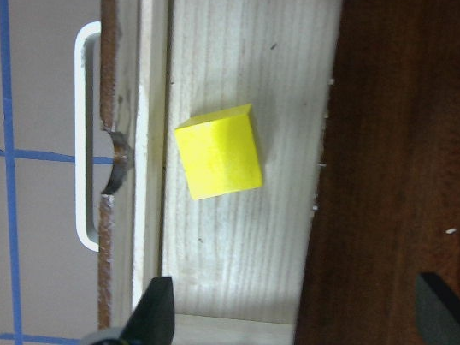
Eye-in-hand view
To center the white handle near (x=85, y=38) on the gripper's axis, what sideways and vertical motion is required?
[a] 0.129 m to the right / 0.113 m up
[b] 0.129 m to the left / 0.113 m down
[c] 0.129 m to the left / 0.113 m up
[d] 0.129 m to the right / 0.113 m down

c

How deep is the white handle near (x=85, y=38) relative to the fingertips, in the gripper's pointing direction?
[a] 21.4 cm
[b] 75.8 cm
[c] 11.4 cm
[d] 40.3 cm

c

